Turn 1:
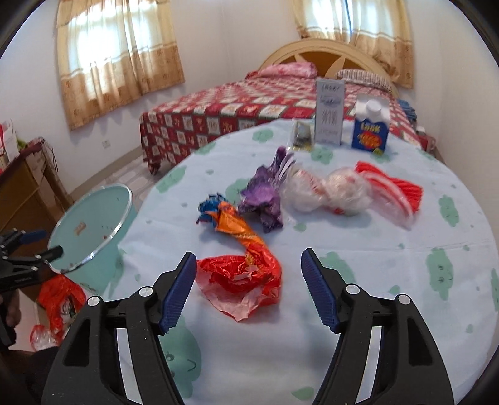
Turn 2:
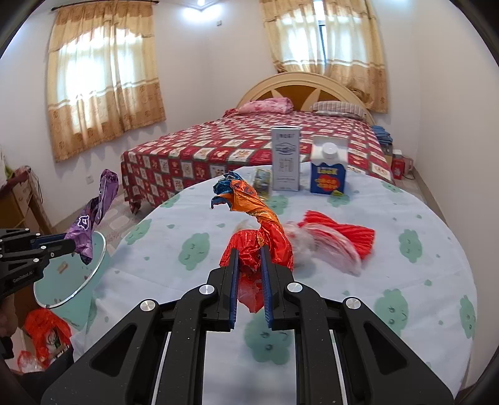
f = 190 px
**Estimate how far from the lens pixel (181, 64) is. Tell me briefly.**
Depth: 2181 mm.

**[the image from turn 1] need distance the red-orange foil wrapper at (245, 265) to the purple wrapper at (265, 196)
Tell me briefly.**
76 mm or so.

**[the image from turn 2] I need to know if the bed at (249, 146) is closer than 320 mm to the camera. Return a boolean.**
false

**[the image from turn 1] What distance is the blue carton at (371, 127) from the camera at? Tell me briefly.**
Somewhere near 285 mm.

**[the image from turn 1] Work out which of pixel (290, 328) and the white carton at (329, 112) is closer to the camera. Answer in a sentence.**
Pixel (290, 328) is closer to the camera.

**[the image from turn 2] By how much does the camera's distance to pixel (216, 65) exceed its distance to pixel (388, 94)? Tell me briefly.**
By about 951 mm.

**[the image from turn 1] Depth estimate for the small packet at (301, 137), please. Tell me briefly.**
Roughly 347 mm.

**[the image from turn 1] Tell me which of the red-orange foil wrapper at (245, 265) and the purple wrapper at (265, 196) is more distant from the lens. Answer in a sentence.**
That would be the purple wrapper.

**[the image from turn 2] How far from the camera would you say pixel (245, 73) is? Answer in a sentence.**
That's 2378 mm.

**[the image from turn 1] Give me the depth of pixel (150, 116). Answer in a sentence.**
The camera is 1108 mm from pixel (150, 116).

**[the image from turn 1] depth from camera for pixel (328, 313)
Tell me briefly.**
Roughly 66 mm.

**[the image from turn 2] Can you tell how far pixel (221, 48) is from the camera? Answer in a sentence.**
The camera is 2305 mm from pixel (221, 48).

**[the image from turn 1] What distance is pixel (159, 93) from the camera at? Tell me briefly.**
Somewhere near 1932 mm.

